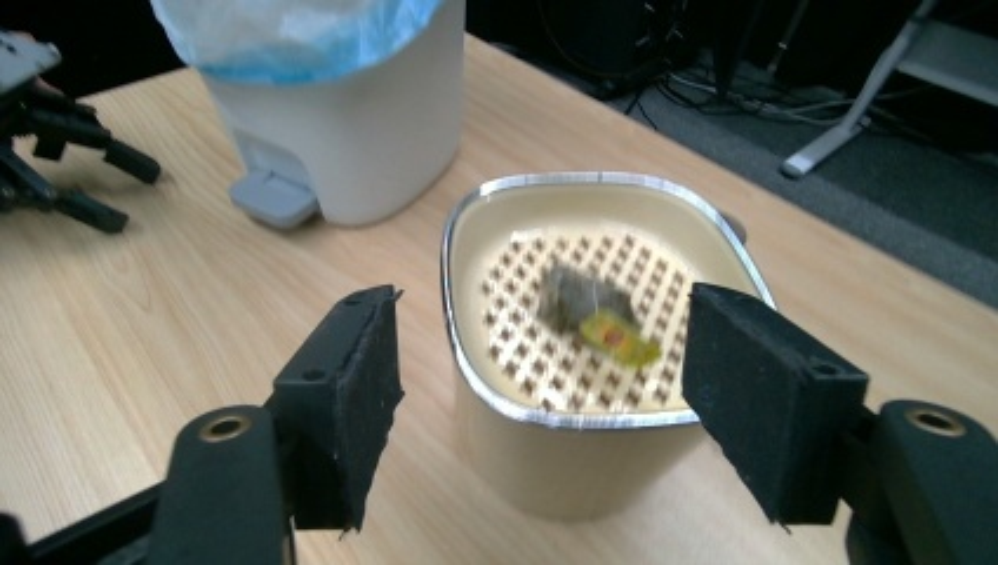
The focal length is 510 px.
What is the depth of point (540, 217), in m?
0.275
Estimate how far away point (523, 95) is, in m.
0.578
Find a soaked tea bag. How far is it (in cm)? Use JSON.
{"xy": [584, 309], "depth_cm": 23.9}
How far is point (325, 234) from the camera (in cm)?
41.6
